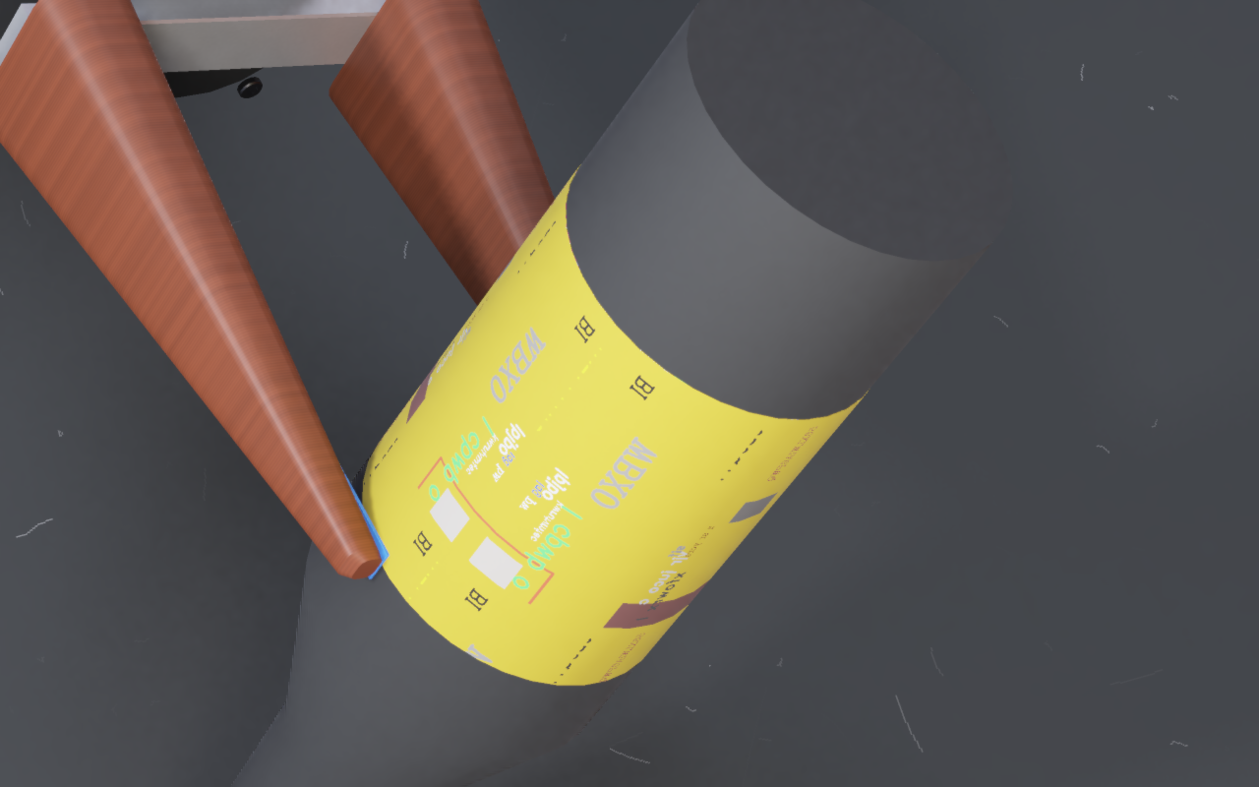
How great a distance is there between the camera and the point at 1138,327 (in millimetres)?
863

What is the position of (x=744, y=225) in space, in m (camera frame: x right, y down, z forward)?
(0.018, -0.026, 0.603)

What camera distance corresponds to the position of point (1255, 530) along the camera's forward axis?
842 millimetres

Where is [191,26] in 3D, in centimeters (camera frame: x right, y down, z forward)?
(-8.1, -6.8, 73.0)

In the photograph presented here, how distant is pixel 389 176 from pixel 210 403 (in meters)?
0.09

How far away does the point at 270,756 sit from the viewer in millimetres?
728

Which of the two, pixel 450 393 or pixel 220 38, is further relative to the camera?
pixel 220 38

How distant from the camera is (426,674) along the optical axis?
0.68 metres

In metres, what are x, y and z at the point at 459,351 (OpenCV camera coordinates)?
(-0.028, -0.007, 0.660)

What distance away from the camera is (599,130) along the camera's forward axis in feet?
2.89

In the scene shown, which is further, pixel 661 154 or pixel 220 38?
pixel 220 38

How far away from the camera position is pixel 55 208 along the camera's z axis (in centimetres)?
70.8

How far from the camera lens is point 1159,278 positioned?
2.848 ft

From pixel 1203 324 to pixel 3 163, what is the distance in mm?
268

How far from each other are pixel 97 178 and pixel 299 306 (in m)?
0.17

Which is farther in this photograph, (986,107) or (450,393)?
(986,107)

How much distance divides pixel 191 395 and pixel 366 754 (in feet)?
0.56

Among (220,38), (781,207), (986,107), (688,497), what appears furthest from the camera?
(986,107)

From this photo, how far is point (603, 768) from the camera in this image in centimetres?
81.7

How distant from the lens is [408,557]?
66.8 centimetres

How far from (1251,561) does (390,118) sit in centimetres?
21.5

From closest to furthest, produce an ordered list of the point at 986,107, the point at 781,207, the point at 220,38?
1. the point at 781,207
2. the point at 220,38
3. the point at 986,107

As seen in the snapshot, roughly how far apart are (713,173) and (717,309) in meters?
0.02
